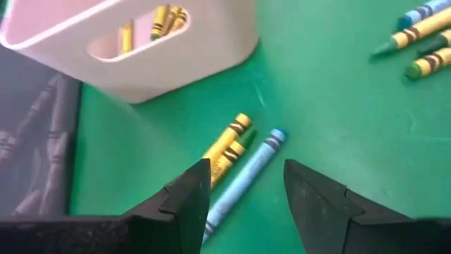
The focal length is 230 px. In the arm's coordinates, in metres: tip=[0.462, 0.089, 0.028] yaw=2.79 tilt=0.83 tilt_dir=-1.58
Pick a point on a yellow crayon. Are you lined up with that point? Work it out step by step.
Yellow crayon: at (158, 31)
Going straight down, the gripper lands at: (261, 179)
Error right in the image ≈ -0.075 m
Error up in the image ≈ 0.125 m
Image right, in the arm's axes = (cos(yaw), sin(yaw)) = (cos(2.79), sin(2.79)) = (-0.939, 0.344)
Image up, in the arm's axes = (-sin(yaw), cos(yaw)) = (-0.344, -0.939)
Move = error right * image right + error up * image up = -0.075 * (-0.939, 0.344) + 0.125 * (-0.344, -0.939) = (0.027, -0.143) m
Target = tip + move = (0.462, 0.089) + (0.027, -0.143) = (0.489, -0.054) m
Length of the move = sqrt(0.027^2 + (-0.143)^2) = 0.146 m
Lined up (within 0.02 m)? 0.146 >= 0.02, so no
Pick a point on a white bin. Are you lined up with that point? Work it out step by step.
White bin: at (60, 31)
Going straight down, the gripper lands at: (261, 179)
Error right in the image ≈ -0.071 m
Error up in the image ≈ 0.057 m
Image right, in the arm's axes = (cos(yaw), sin(yaw)) = (cos(2.79), sin(2.79)) = (-0.939, 0.344)
Image up, in the arm's axes = (-sin(yaw), cos(yaw)) = (-0.344, -0.939)
Move = error right * image right + error up * image up = -0.071 * (-0.939, 0.344) + 0.057 * (-0.344, -0.939) = (0.047, -0.078) m
Target = tip + move = (0.462, 0.089) + (0.047, -0.078) = (0.509, 0.011) m
Length of the move = sqrt(0.047^2 + (-0.078)^2) = 0.091 m
Lined up (within 0.02 m)? 0.091 >= 0.02, so no
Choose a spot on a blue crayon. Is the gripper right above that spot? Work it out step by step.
Blue crayon: at (270, 145)
Going straight down, the gripper lands at: (261, 179)
Error right in the image ≈ 0.007 m
Error up in the image ≈ 0.019 m
Image right, in the arm's axes = (cos(yaw), sin(yaw)) = (cos(2.79), sin(2.79)) = (-0.939, 0.344)
Image up, in the arm's axes = (-sin(yaw), cos(yaw)) = (-0.344, -0.939)
Move = error right * image right + error up * image up = 0.007 * (-0.939, 0.344) + 0.019 * (-0.344, -0.939) = (-0.013, -0.015) m
Target = tip + move = (0.462, 0.089) + (-0.013, -0.015) = (0.449, 0.074) m
Length of the move = sqrt((-0.013)^2 + (-0.015)^2) = 0.01985 m
Lined up (within 0.02 m)? 0.01985 < 0.02, so yes
